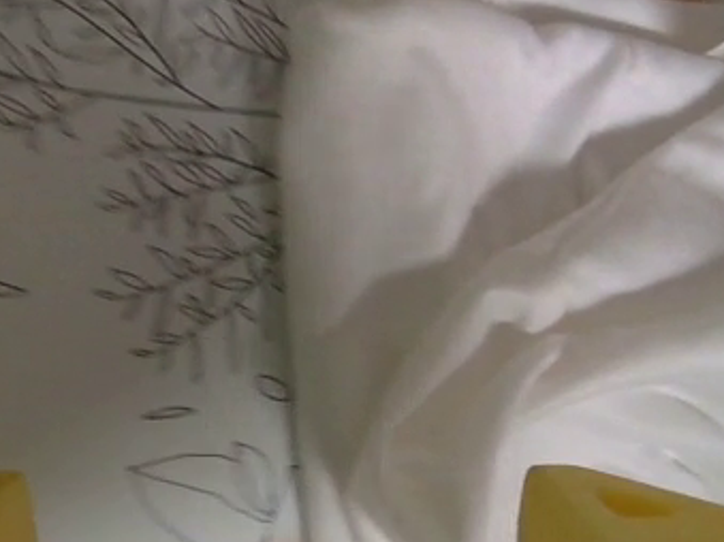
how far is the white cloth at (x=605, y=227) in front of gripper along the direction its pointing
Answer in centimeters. 6.5 cm
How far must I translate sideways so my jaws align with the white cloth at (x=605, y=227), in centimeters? 6.0 cm right
